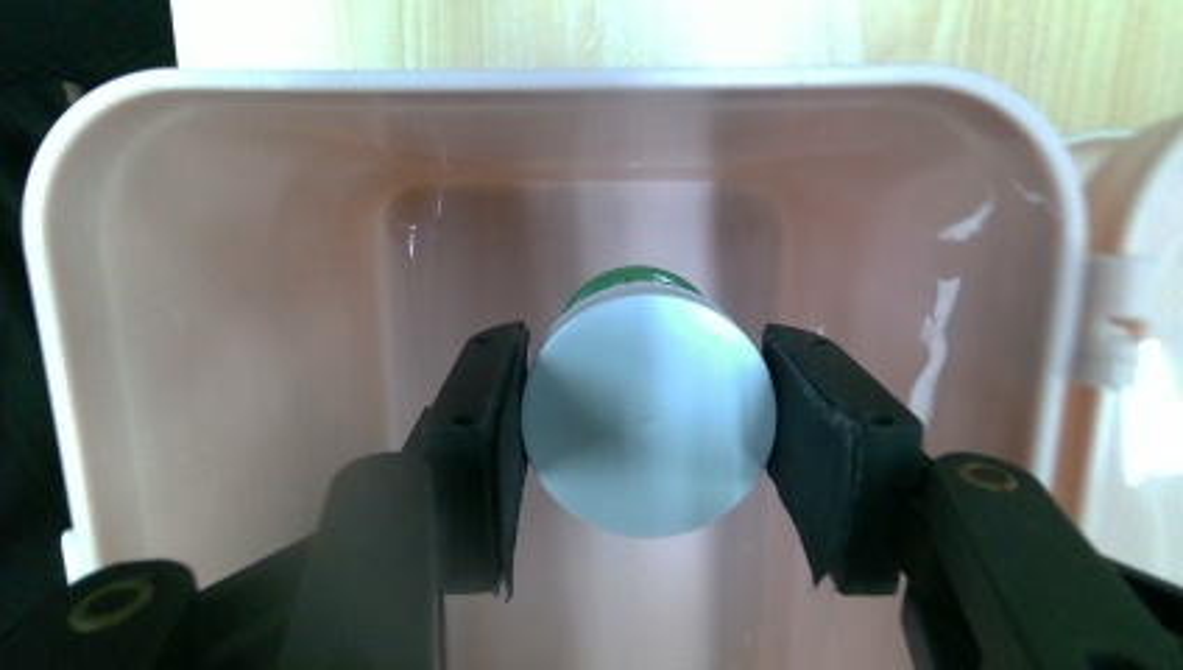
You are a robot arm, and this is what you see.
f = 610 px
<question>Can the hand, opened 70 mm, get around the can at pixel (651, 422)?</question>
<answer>yes</answer>
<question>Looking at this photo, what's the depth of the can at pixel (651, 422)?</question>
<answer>9.0 cm</answer>
